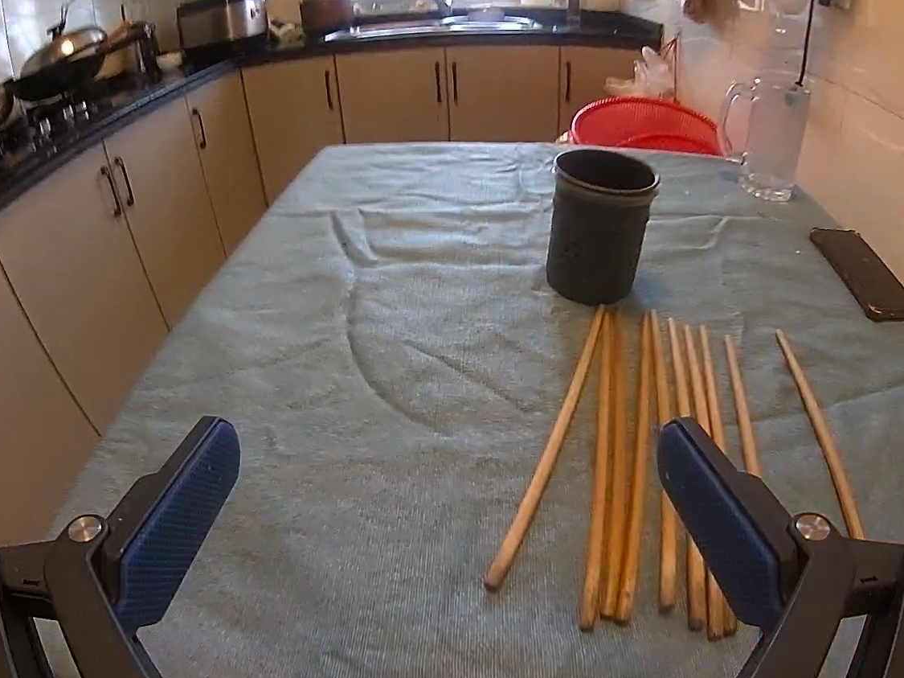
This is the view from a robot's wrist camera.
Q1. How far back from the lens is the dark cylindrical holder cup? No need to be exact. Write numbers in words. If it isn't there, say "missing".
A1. Thirteen inches

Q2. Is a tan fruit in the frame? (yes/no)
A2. No

